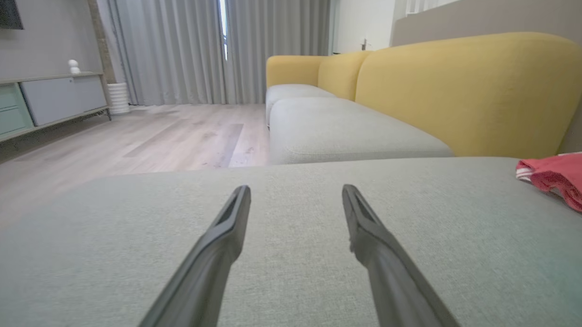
When you look at this picture and think about how far things are from the camera, which would you say is nearer, pixel column 69, row 88 or pixel column 472, row 204? -> pixel column 472, row 204
When you look at this picture and think about how far things are from the camera, which would you say is nearer, pixel column 435, row 74 or pixel column 176, row 104? -> pixel column 435, row 74
When you look at this picture and think about how far things are from the camera, which would you say is nearer, pixel column 74, row 125 or pixel column 44, row 86? -> pixel column 44, row 86
From this vantage point, how far off is pixel column 63, row 298? -> 19 cm
How far apart, point to point, are pixel column 69, row 88 and pixel column 176, row 104? -> 167 cm
